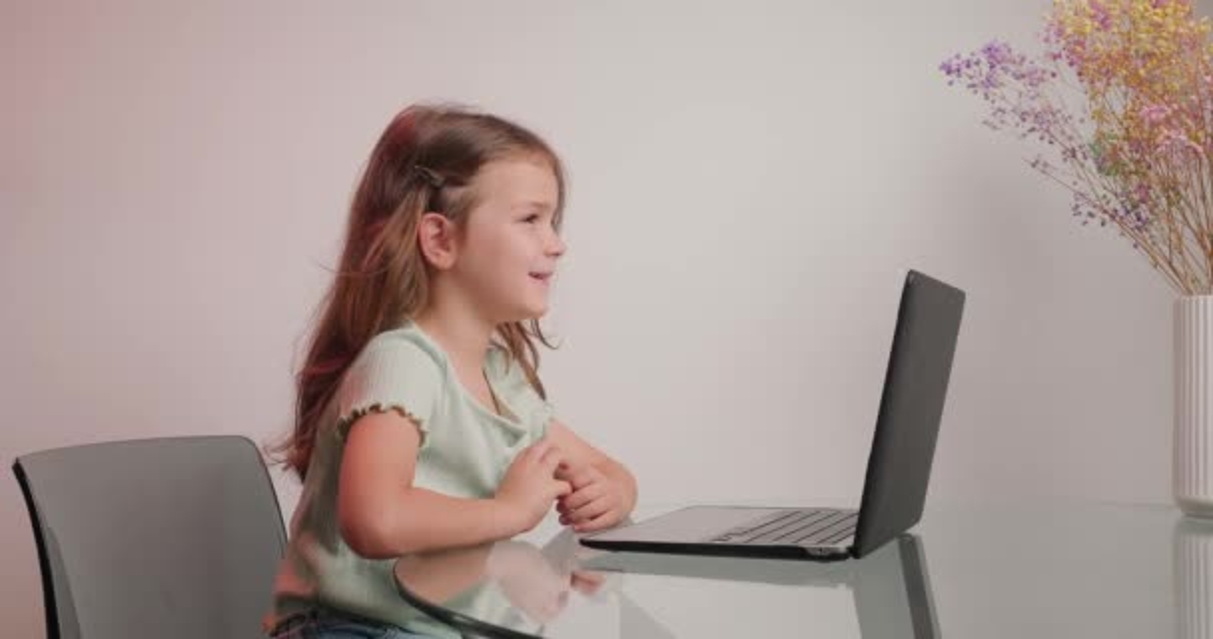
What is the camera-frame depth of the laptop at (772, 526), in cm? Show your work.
Edge pixels: (609, 550), (943, 281)
Real size parallel to the image plane ≈ 35.4 cm
Apparent size = √((943 - 609)² + (550 - 281)²) = 429 px
Focal length ≈ 2880 px
Distance = focal length × real size / apparent size = 2880 × 35.4 / 429 = 237.7 cm
